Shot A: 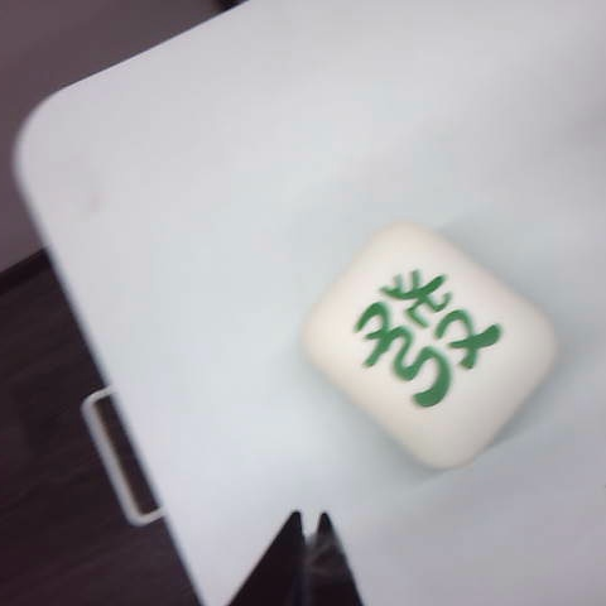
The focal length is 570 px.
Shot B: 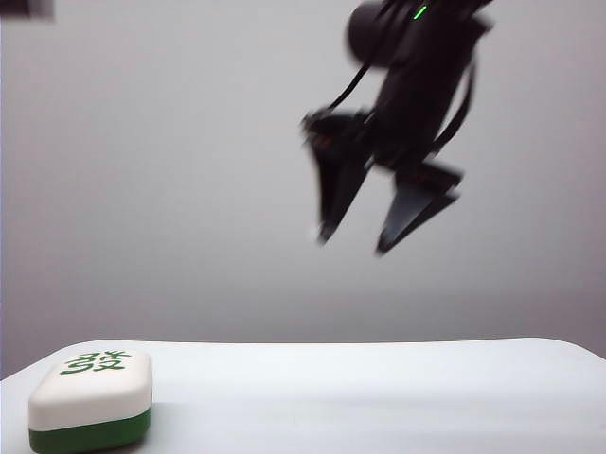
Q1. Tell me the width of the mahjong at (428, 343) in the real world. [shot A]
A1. 3.8 inches

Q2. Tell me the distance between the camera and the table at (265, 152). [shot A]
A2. 13.6 inches

